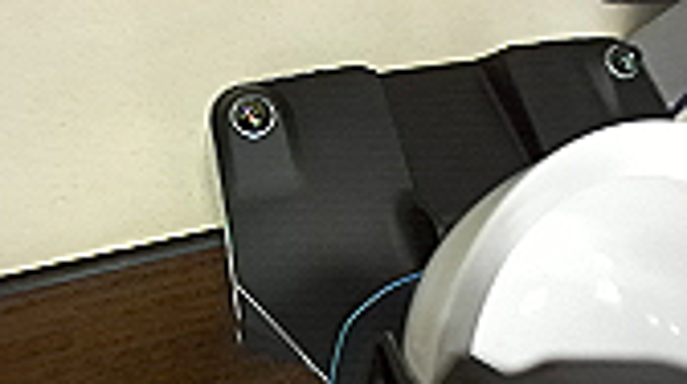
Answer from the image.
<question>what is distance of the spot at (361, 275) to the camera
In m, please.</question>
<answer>0.413m from the camera.</answer>
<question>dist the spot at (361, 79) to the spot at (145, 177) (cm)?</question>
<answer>Looks like 46.8cm.</answer>
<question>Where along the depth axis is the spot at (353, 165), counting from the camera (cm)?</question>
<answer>That's 45.5cm.</answer>
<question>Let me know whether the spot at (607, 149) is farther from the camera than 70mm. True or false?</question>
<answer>True</answer>
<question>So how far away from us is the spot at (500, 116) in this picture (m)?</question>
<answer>0.542m.</answer>
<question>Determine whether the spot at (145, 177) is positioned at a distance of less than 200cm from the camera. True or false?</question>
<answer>True</answer>
